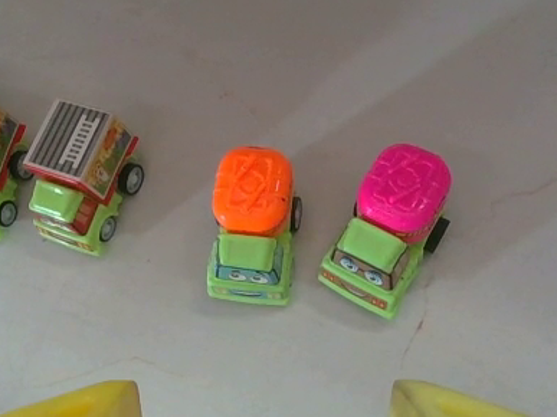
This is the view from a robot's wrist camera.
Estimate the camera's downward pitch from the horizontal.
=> Around 67°.
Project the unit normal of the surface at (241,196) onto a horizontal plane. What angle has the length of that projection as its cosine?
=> Around 88°.
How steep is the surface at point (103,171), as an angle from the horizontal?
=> Around 90°.
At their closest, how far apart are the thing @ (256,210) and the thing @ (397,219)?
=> Around 1 centimeter.
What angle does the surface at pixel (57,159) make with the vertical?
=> Around 90°.
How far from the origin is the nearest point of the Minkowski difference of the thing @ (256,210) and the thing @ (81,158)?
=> Around 4 centimeters.
